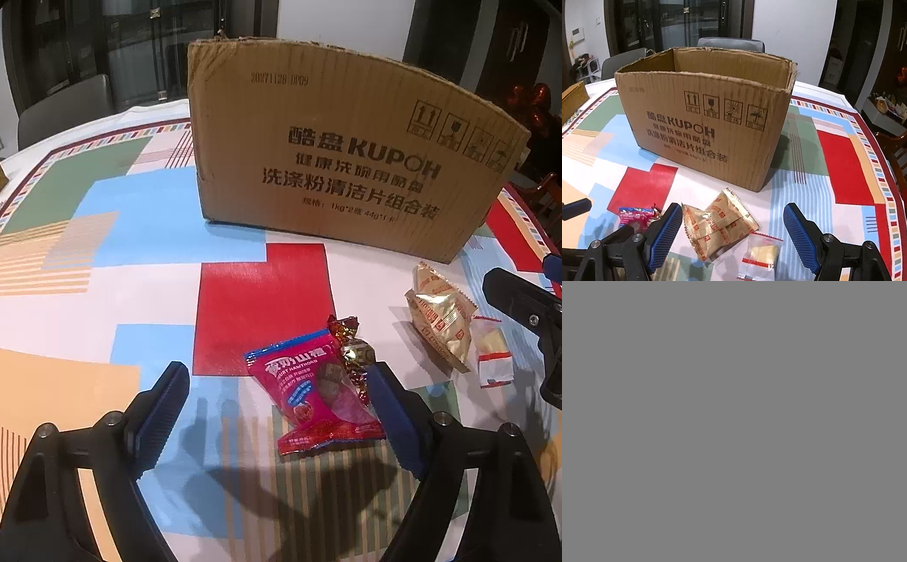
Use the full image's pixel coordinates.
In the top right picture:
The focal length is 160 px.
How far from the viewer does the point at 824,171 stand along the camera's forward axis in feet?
0.829

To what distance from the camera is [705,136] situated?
178 millimetres

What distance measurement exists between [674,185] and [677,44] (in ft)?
5.046

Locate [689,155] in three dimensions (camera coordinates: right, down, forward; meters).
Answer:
(-0.061, 0.019, 0.214)

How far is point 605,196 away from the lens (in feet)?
0.622

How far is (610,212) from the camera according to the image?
0.172 metres

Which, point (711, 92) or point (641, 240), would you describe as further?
point (711, 92)

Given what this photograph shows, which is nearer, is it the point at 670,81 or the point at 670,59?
the point at 670,81

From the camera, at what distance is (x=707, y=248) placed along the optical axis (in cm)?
13.8

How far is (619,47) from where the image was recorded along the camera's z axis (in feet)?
4.295

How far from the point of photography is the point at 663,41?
128.6 centimetres

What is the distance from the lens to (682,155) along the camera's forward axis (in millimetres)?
223

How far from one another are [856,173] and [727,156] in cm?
26.3

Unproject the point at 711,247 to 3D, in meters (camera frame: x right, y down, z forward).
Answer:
(-0.024, 0.109, 0.138)

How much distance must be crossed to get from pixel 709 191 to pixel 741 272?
11.8 centimetres

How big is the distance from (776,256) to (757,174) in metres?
0.103

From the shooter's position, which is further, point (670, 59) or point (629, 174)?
point (670, 59)
